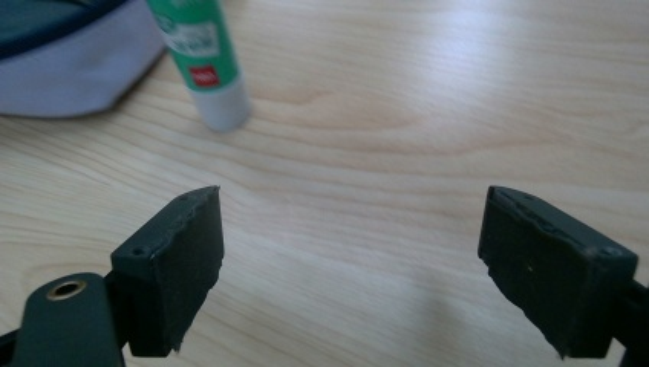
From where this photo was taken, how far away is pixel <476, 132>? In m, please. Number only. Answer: 0.159
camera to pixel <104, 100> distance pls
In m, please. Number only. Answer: 0.161
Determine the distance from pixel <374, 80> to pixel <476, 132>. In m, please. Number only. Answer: 0.059
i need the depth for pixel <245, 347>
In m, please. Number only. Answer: 0.113
